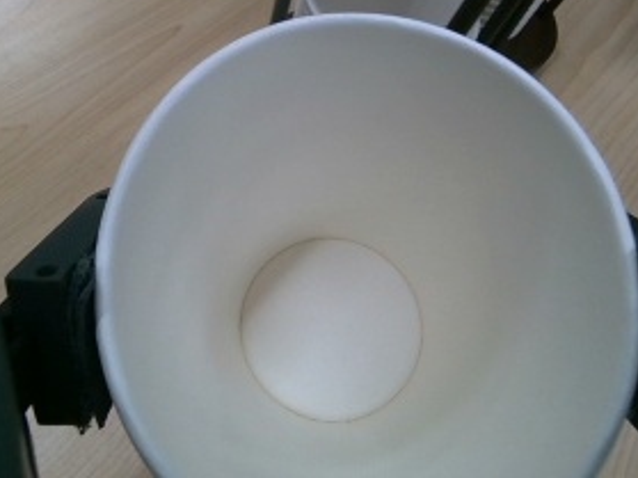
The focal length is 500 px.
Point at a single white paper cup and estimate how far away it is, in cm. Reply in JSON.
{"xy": [364, 273], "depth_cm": 13.6}
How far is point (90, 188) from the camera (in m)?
0.211
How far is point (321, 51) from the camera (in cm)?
8.4
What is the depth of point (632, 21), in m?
0.331
